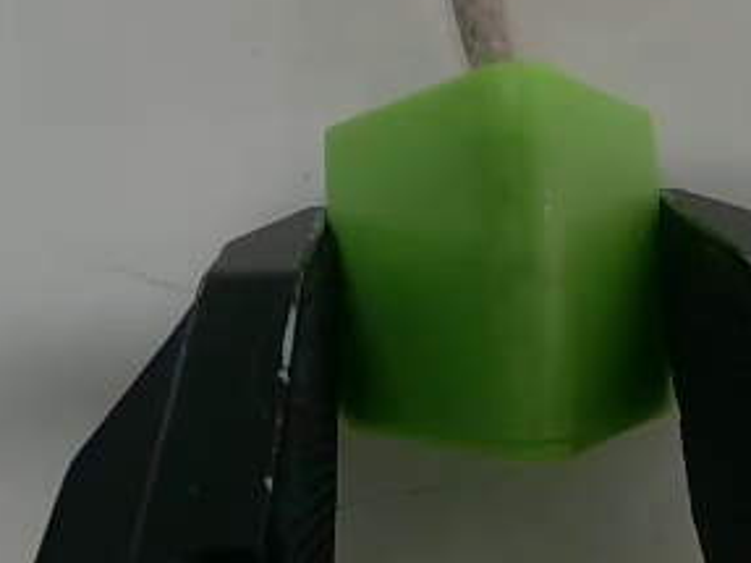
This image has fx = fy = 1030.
camera range to the light green block: 80 mm.
the light green block measured width: 28 mm.
